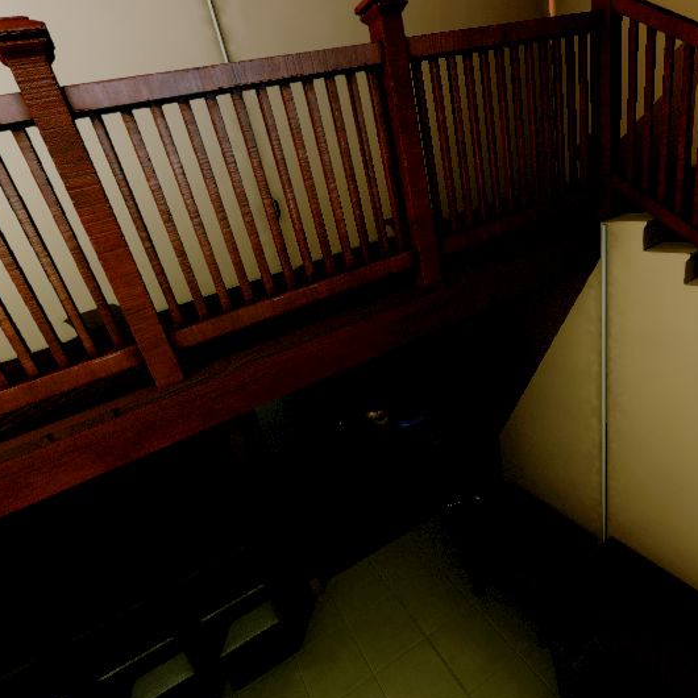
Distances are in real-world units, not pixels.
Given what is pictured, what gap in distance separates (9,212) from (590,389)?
3.58m

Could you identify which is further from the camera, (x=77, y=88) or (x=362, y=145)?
(x=362, y=145)

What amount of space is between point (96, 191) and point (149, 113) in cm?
161

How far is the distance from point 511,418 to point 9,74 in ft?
12.9

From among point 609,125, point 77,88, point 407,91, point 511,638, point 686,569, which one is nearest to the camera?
point 77,88

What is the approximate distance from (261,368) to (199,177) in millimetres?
1712

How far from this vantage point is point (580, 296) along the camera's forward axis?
99.4 inches

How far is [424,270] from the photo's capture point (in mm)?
1847

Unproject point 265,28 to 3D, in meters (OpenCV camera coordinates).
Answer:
(-0.53, -2.01, 2.67)

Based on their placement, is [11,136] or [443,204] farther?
[443,204]

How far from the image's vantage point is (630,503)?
275 cm

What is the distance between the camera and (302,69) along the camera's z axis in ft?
4.74

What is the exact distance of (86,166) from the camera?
1.24 meters

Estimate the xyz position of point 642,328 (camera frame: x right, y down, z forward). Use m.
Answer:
(1.56, -0.11, 2.26)

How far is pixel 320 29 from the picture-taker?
9.24 ft

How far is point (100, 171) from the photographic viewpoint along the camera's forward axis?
2469 mm

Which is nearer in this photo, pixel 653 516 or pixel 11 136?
pixel 11 136

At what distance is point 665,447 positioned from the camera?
2383mm

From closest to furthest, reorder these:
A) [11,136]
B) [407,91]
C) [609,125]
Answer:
[407,91] < [609,125] < [11,136]

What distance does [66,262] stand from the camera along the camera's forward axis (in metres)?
2.50

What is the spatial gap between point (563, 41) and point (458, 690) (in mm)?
5153

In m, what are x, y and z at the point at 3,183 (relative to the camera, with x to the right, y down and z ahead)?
(-0.97, -0.47, 1.19)

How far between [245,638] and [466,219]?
11.3 ft
